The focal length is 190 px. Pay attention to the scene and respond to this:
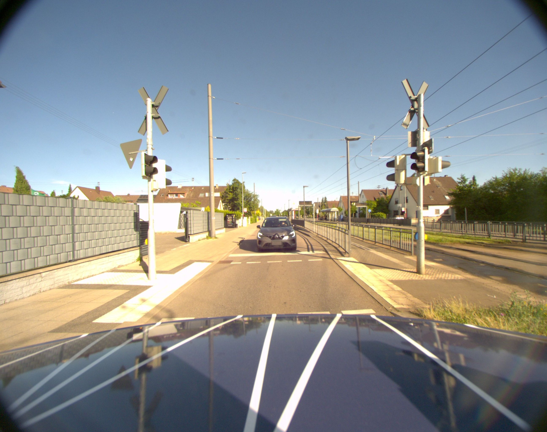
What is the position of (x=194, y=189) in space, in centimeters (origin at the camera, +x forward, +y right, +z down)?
(5321, -2208, -791)

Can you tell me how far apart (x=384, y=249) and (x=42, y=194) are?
3228 cm

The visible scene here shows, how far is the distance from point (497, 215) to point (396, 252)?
2441cm

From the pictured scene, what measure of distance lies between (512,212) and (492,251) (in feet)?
60.6

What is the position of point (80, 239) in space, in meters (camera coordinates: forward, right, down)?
(4.60, -4.66, 0.51)

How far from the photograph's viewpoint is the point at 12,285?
3.39 metres

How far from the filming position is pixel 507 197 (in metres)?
19.6

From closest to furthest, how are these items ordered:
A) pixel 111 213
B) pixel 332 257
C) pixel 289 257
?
1. pixel 111 213
2. pixel 332 257
3. pixel 289 257

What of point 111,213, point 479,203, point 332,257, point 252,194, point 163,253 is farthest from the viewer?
point 252,194

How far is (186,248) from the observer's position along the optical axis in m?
9.94

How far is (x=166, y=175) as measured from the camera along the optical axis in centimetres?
514

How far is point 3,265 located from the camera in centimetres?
328

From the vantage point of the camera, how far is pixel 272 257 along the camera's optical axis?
798cm

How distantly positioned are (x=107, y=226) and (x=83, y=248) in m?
0.87

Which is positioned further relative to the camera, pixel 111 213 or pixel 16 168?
pixel 16 168

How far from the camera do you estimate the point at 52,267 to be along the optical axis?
4.01m

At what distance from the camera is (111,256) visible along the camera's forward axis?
18.2 feet

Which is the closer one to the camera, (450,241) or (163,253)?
(163,253)

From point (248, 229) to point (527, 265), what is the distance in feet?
73.2

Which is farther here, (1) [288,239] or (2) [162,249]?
(2) [162,249]

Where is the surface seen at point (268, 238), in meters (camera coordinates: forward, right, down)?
(8.24, -0.27, 0.87)

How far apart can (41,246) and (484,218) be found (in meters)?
33.8

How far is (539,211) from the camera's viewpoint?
17379 millimetres
